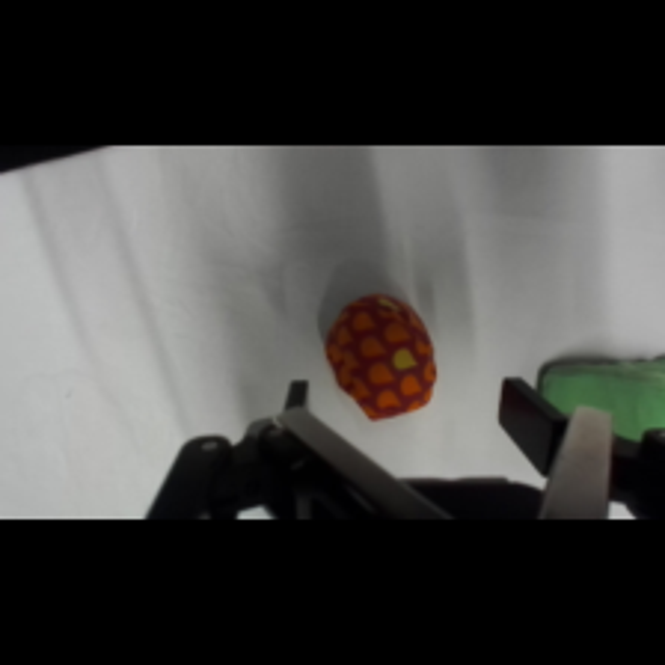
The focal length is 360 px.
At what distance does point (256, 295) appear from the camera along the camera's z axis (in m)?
0.221

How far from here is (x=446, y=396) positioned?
24.1 cm

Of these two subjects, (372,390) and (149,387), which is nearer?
(372,390)

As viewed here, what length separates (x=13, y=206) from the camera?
0.204 metres

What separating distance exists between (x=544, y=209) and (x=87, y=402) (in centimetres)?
31.1

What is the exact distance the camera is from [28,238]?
208 mm

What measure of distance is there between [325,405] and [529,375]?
0.139 m

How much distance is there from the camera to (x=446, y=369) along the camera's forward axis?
237mm

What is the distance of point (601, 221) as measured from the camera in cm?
22.2

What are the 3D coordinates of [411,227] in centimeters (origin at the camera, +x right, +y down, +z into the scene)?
(4.7, -6.7, 21.7)

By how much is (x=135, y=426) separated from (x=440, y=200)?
241mm

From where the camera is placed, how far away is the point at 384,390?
7.08 inches

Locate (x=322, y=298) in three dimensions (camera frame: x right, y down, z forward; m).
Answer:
(-0.007, -0.024, 0.223)

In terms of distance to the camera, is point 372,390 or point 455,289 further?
point 455,289

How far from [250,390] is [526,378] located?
0.604 feet

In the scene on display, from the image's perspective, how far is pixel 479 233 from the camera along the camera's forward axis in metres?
0.220

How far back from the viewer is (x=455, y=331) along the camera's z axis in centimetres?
23.2

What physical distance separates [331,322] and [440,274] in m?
0.075

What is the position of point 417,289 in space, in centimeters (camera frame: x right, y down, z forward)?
(5.2, -3.0, 22.5)

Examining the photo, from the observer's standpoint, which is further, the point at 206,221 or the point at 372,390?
the point at 206,221

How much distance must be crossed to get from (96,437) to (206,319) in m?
0.110
